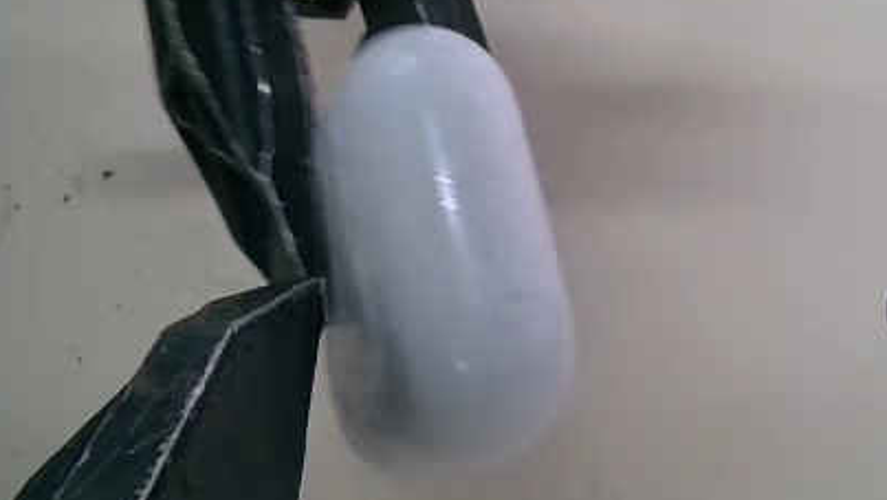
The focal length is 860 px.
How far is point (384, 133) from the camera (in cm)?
9.5
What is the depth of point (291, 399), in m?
0.09
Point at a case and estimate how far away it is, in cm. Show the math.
Position in the image: (443, 252)
Edges: (430, 28), (459, 456)
Size in pixels = √((459 − 430)² + (456 − 28)²) = 429 px
Real size ≈ 4.8 cm
Distance = focal length × real size / size in pixels = 860 × 4.8 / 429 = 9.6 cm
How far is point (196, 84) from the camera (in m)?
0.11
